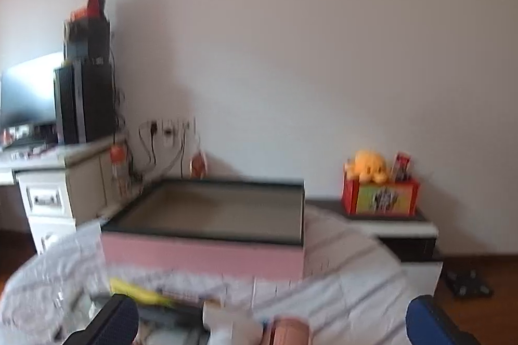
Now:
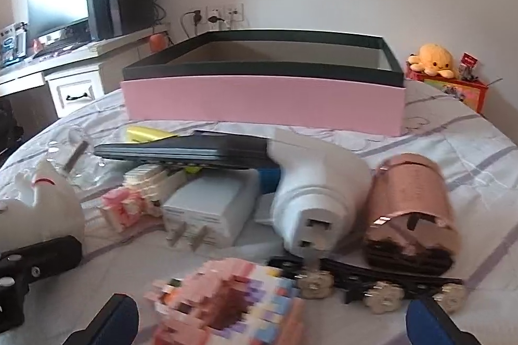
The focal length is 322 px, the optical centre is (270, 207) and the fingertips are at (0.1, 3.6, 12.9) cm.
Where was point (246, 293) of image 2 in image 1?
out of view
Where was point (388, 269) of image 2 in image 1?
out of view
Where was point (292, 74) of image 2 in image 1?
[222, 243]
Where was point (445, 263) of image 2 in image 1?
out of view
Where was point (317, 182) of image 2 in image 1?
[228, 339]
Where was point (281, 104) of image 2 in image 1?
[216, 261]
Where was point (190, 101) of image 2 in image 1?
[151, 256]
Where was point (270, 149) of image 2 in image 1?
[203, 318]
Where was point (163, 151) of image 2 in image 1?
[139, 312]
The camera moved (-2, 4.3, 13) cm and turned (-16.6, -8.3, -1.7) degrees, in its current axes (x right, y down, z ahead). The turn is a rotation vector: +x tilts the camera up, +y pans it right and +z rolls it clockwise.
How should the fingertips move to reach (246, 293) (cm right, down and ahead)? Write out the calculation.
Match in image 1: out of view, so can't triangulate
Estimated depth: about 12.0 cm
Right of the camera = (x - centre x) * depth / focal length = (246 - 270) * 12.0 / 322 = -0.9 cm
Down from the camera = (y - centre y) * depth / focal length = (293 - 207) * 12.0 / 322 = 3.2 cm
Offset = (right, down, depth) - fingertips = (-0.9, 3.2, 12.0) - (0.1, 3.6, 12.9) = (-1.0, -0.4, -0.9) cm
Between the fingers? yes
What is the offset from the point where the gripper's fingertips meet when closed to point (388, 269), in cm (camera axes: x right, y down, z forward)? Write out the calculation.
Match in image 1: out of view, so can't triangulate
Estimated depth: about 13.8 cm
Right of the camera: about 5.4 cm
Down from the camera: about 2.8 cm
Offset = (right, down, depth) - fingertips = (5.4, 2.8, 13.8) - (0.1, 3.6, 12.9) = (5.3, -0.8, 0.9) cm
Between the fingers? no
